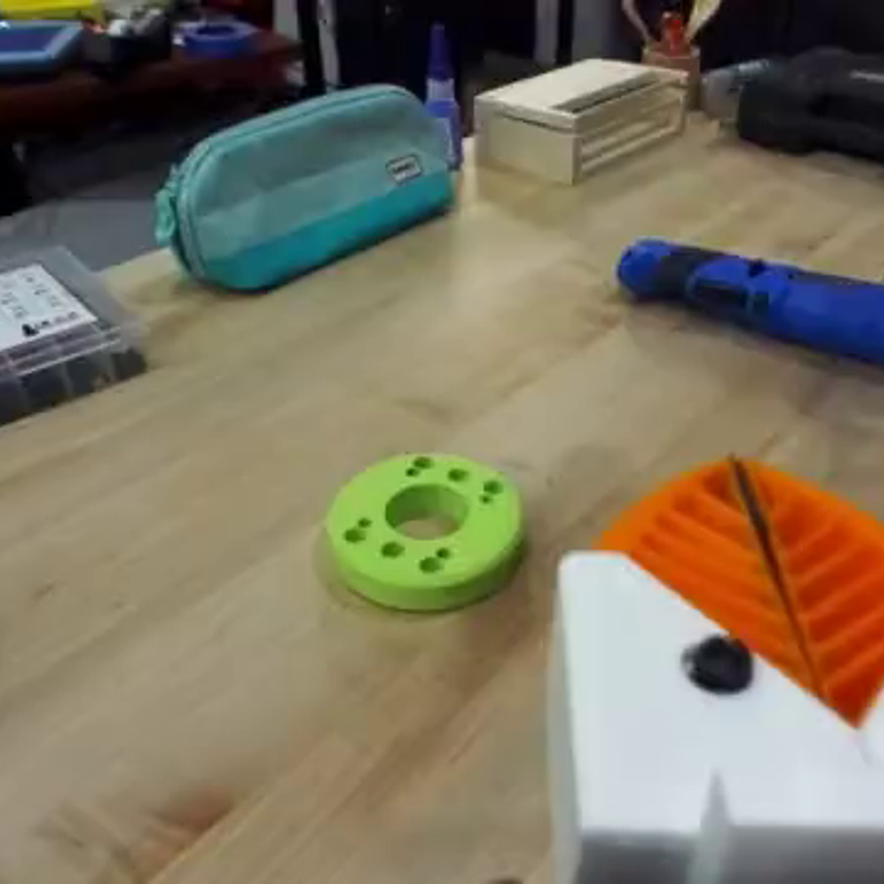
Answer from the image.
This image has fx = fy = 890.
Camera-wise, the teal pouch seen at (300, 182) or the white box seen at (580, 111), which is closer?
The teal pouch

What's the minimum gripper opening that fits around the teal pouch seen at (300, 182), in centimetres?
10.6 cm

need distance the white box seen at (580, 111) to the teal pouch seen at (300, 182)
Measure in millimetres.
268 mm

